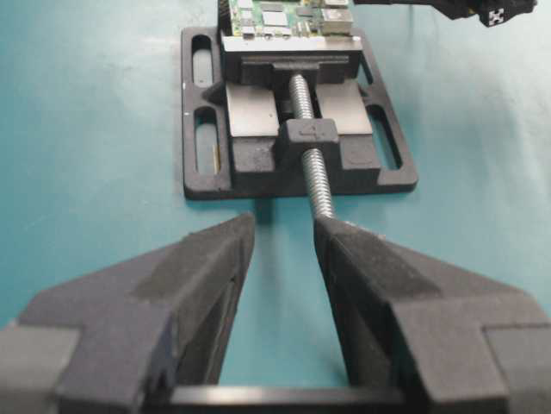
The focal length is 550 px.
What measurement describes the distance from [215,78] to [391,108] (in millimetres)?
146

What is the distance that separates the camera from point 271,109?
0.40 meters

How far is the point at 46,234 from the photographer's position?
34.8cm

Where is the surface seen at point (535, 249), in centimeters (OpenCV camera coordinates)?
(18.4, 3.1, 37.1)

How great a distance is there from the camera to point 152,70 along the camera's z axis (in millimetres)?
463

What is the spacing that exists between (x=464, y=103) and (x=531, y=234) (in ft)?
0.45

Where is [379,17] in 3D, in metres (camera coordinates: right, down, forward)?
(0.112, -0.184, 0.542)

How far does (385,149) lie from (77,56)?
0.27 metres

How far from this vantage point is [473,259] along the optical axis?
1.185ft

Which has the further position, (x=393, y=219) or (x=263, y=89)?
(x=263, y=89)

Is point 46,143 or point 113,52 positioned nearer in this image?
point 46,143

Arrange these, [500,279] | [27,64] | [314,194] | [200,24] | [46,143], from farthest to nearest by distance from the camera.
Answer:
[200,24]
[27,64]
[46,143]
[500,279]
[314,194]

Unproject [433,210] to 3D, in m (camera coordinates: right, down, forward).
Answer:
(0.118, 0.004, 0.386)

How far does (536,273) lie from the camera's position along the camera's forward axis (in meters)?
0.36

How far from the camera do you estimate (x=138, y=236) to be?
0.35 meters

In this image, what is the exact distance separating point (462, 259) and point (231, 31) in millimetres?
255

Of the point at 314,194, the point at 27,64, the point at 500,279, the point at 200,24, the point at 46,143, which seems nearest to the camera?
the point at 314,194

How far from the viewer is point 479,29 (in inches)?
21.33

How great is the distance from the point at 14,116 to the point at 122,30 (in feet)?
0.45

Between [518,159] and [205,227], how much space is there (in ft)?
0.82

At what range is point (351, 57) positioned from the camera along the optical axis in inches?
16.05

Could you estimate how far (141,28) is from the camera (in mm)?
502

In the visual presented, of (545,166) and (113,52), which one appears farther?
(113,52)
